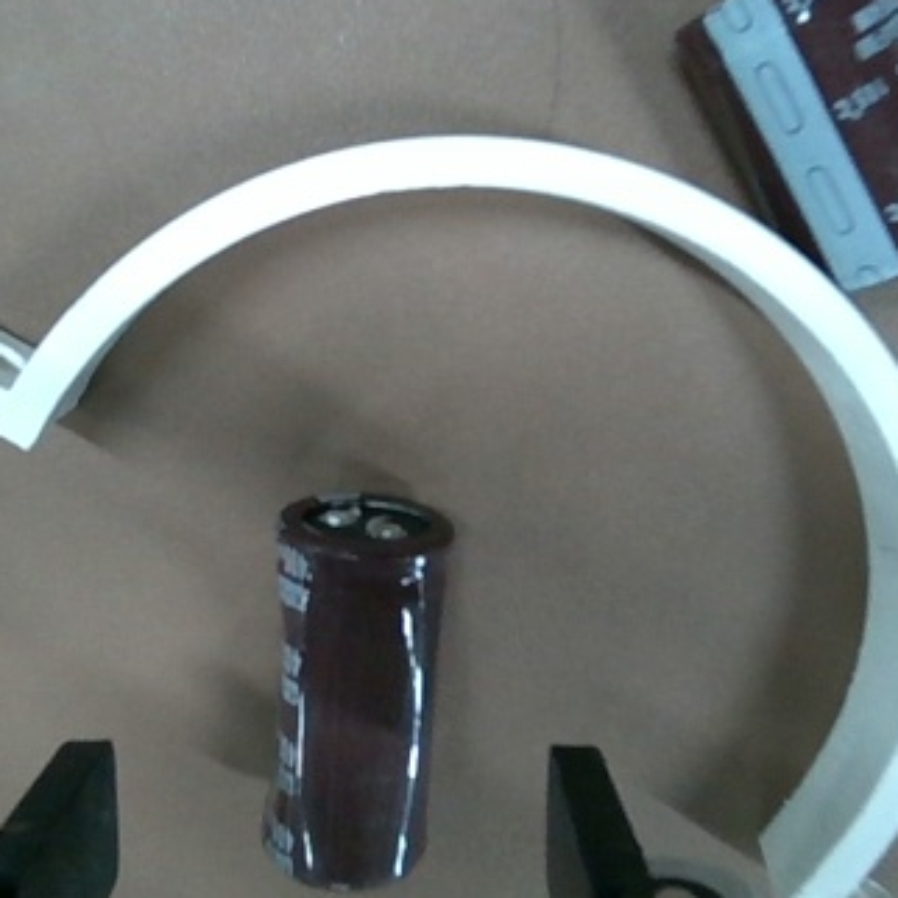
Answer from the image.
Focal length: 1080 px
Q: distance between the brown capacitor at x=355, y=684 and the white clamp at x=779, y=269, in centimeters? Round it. About 9 centimeters, straight-line.
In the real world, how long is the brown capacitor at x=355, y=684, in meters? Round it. Roughly 0.07 meters.
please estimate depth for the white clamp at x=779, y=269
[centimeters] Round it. Looks like 16 centimeters.
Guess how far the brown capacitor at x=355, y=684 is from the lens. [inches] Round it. It's roughly 7 inches from the lens.
